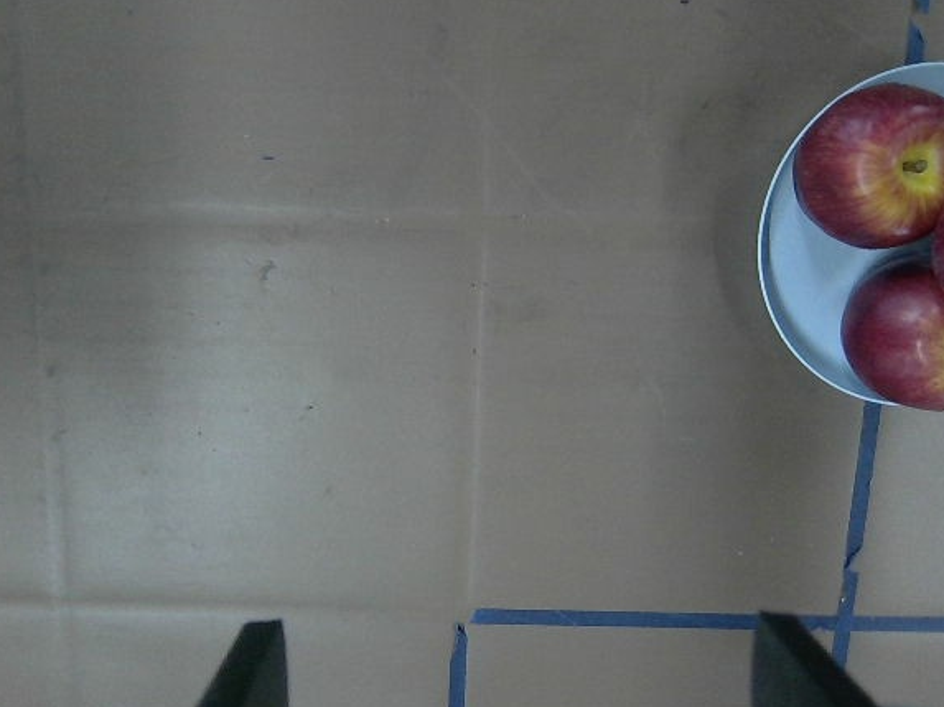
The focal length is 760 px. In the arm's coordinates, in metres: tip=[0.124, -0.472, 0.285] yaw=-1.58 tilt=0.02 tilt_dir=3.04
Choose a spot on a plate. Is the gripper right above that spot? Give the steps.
Plate: pixel (811, 272)
Spot straight below the gripper: (481, 403)
Error right in the picture ≈ 0.186 m
Error up in the picture ≈ 0.074 m
Picture right, in the arm's axes = (cos(yaw), sin(yaw)) = (cos(-1.58), sin(-1.58)) = (-0.009, -1.000)
Picture up, in the arm's axes = (-sin(yaw), cos(yaw)) = (1.000, -0.009)
Move = error right × picture right + error up × picture up = 0.186 × (-0.009, -1.000) + 0.074 × (1.000, -0.009) = (0.072, -0.187) m
Goal = tip + move = (0.124, -0.472) + (0.072, -0.187) = (0.196, -0.659) m
Distance to move = √(0.072² + (-0.187)²) = 0.200 m
Lined up (within 0.02 m)? 0.200 ≥ 0.02, so no
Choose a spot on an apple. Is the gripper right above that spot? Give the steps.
Apple: pixel (888, 152)
Spot straight below the gripper: (481, 403)
Error right in the picture ≈ 0.189 m
Error up in the picture ≈ 0.129 m
Picture right, in the arm's axes = (cos(yaw), sin(yaw)) = (cos(-1.58), sin(-1.58)) = (-0.009, -1.000)
Picture up, in the arm's axes = (-sin(yaw), cos(yaw)) = (1.000, -0.009)
Move = error right × picture right + error up × picture up = 0.189 × (-0.009, -1.000) + 0.129 × (1.000, -0.009) = (0.127, -0.190) m
Goal = tip + move = (0.124, -0.472) + (0.127, -0.190) = (0.251, -0.662) m
Distance to move = √(0.127² + (-0.190)²) = 0.229 m
Lined up (within 0.02 m)? 0.229 ≥ 0.02, so no
